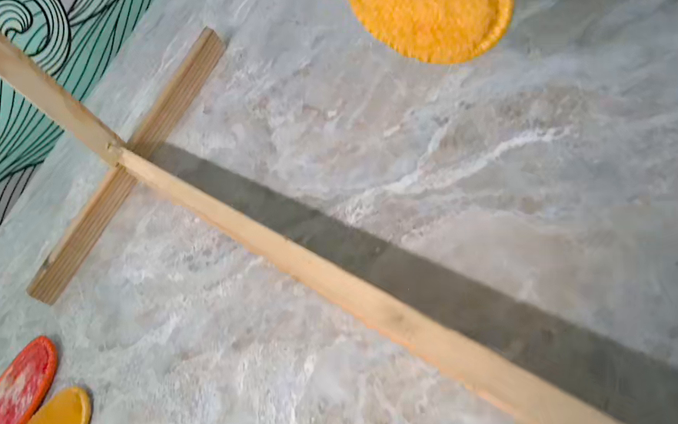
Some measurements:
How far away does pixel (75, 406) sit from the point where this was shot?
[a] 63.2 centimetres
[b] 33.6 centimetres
[b] 33.6 centimetres
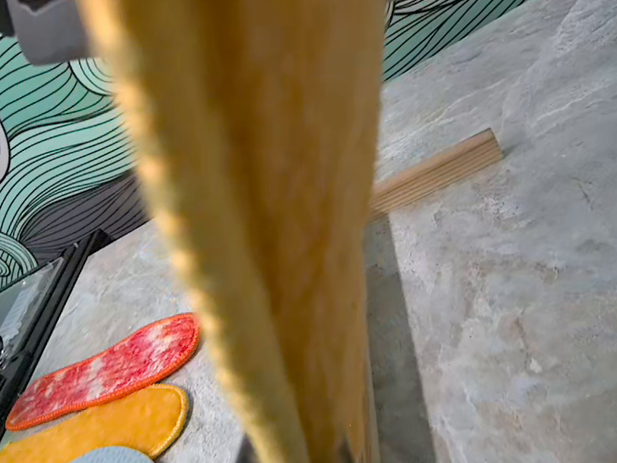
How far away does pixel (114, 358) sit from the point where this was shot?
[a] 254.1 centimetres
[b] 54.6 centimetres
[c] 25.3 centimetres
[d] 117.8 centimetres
[b] 54.6 centimetres
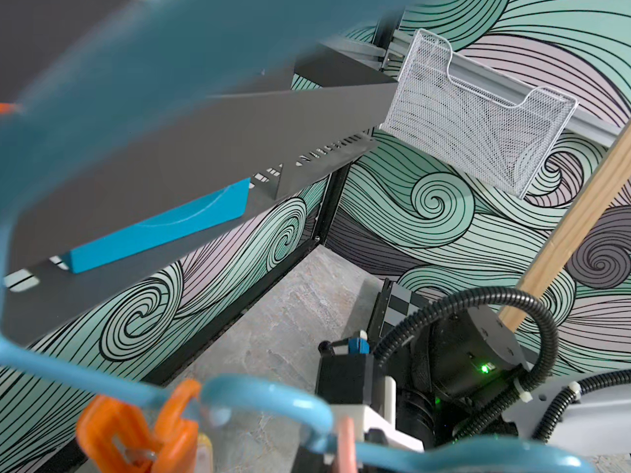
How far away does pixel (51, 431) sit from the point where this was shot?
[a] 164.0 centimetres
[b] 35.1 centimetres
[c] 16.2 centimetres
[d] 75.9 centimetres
[b] 35.1 centimetres
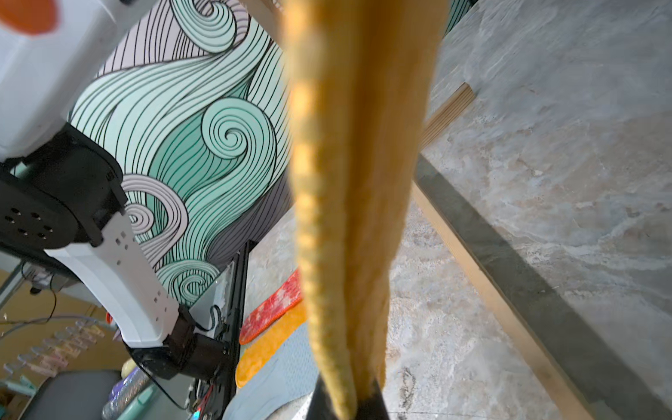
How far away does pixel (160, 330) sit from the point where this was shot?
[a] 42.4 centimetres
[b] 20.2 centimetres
[a] 42.4 centimetres
